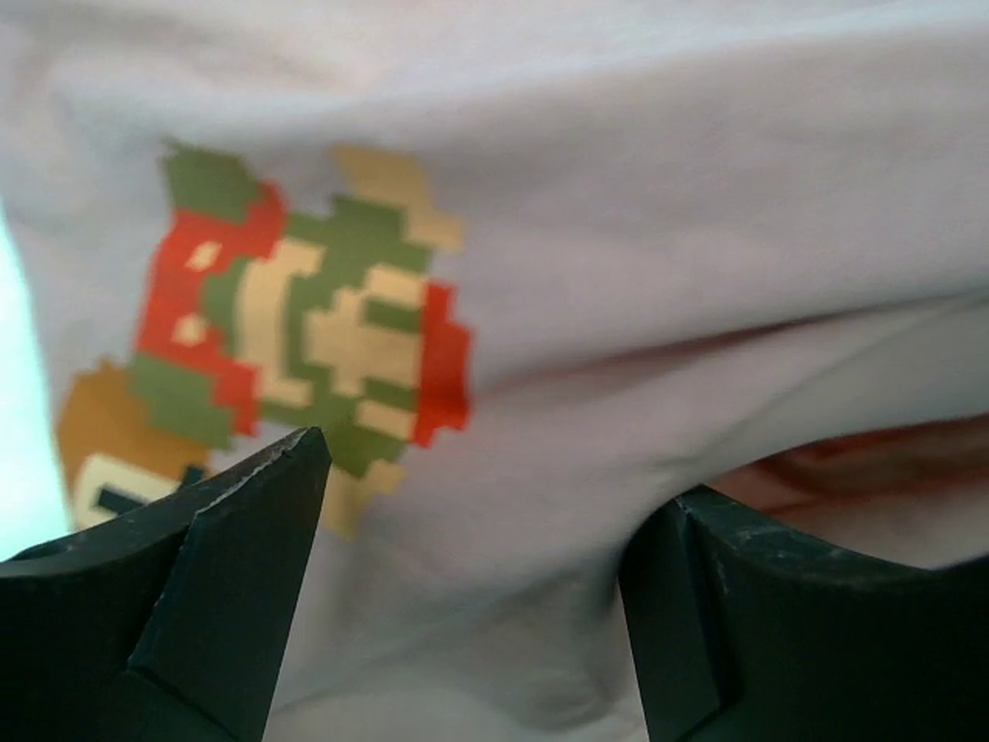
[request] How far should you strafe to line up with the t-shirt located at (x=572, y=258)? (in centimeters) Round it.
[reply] 2 cm right
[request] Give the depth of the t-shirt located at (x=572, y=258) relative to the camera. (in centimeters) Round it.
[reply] 12 cm
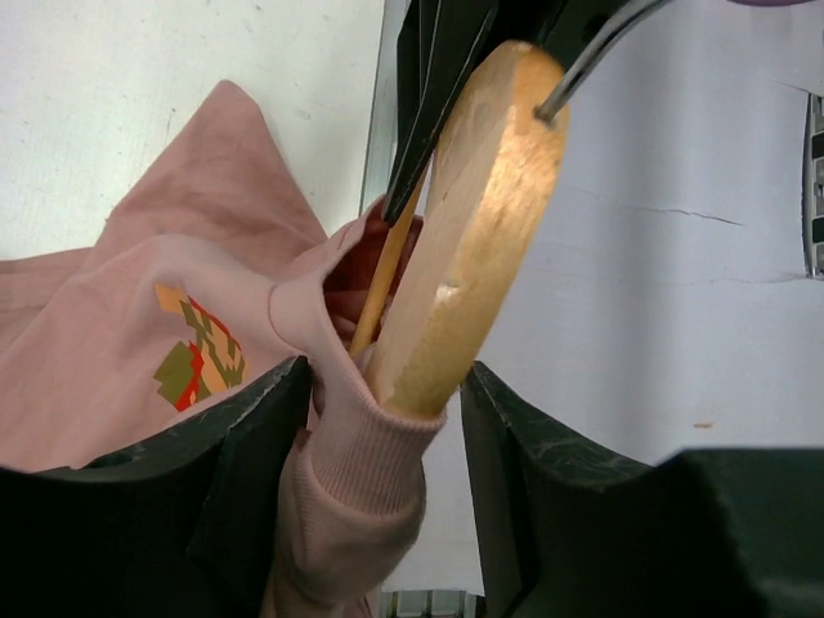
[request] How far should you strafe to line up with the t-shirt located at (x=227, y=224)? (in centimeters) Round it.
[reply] 13 cm left
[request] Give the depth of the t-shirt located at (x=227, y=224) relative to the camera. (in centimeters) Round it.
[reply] 38 cm
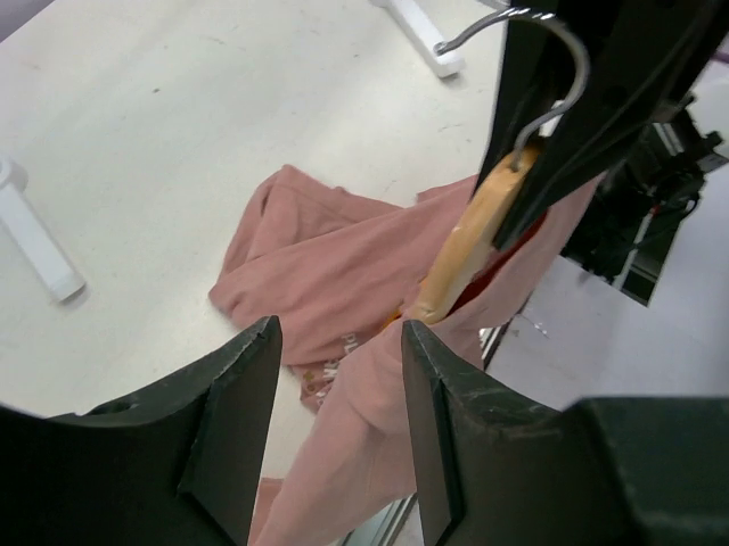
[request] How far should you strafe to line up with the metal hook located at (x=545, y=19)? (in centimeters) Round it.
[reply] 7 cm right
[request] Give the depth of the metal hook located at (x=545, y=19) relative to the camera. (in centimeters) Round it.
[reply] 15 cm
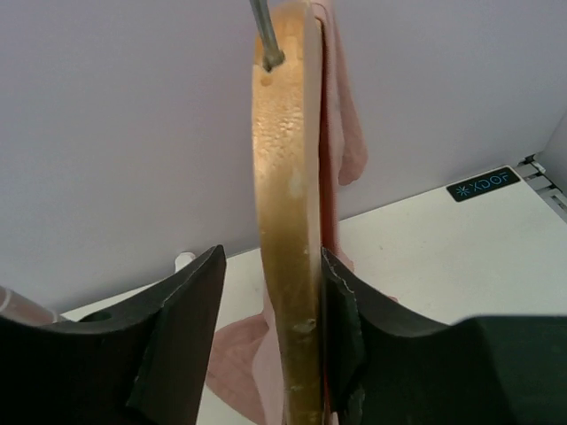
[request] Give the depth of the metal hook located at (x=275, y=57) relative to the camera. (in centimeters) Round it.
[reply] 9 cm
